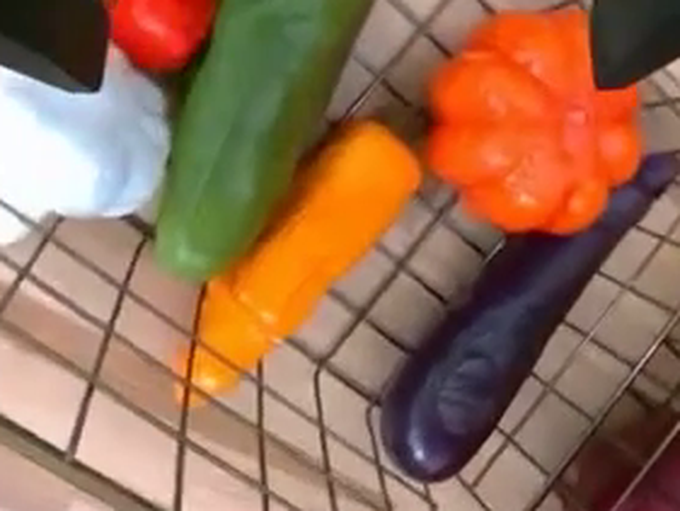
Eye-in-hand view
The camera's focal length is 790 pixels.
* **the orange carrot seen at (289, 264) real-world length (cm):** 12.5
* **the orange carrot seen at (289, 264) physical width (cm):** 2.9
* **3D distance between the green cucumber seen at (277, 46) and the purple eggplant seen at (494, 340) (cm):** 13.6
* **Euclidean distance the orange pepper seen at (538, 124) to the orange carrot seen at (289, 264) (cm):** 9.8
